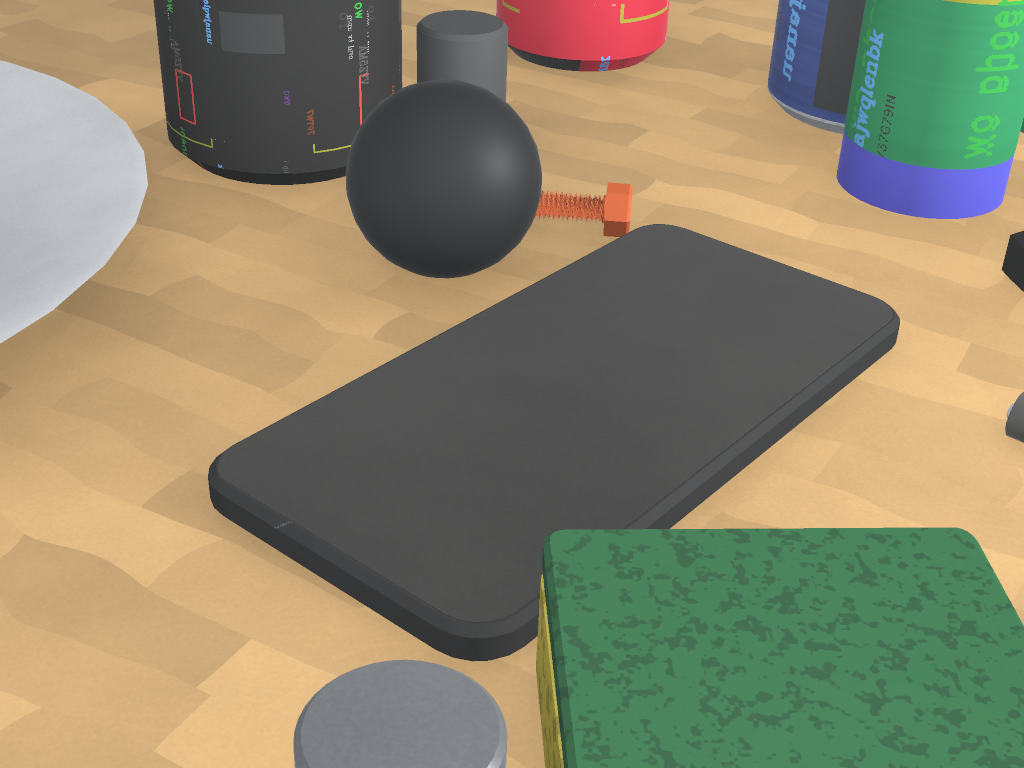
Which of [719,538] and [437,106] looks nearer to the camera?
[719,538]

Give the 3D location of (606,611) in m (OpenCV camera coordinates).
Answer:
(0.014, 0.033, 0.196)

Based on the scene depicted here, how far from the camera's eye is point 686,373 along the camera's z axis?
11.49 inches

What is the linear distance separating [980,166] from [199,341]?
21.7 centimetres

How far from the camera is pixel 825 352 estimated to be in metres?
0.301

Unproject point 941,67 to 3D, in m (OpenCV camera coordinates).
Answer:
(0.114, -0.084, 0.362)

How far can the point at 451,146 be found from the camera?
0.312 m

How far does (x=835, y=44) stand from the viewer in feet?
1.379

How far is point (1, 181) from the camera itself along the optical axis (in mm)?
360

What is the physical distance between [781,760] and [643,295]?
0.164 m

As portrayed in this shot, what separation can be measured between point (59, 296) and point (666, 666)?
16.7cm

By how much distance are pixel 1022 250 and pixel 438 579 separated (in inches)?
7.53

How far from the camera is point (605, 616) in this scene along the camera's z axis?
0.195 m

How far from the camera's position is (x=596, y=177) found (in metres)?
0.400

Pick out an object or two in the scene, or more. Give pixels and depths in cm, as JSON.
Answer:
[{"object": "phone", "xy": [548, 429], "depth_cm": 27.2}]

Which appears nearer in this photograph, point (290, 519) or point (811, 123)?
point (290, 519)

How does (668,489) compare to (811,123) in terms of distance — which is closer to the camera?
(668,489)

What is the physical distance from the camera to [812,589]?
201 millimetres
